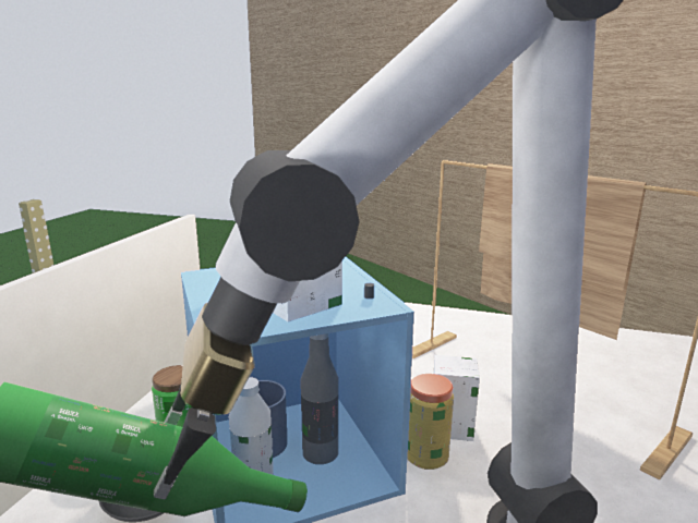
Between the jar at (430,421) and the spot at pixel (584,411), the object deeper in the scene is the spot at pixel (584,411).
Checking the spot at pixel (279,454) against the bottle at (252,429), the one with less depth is the bottle at (252,429).
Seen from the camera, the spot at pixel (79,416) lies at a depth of 437 mm.
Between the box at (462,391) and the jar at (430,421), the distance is 104 mm.
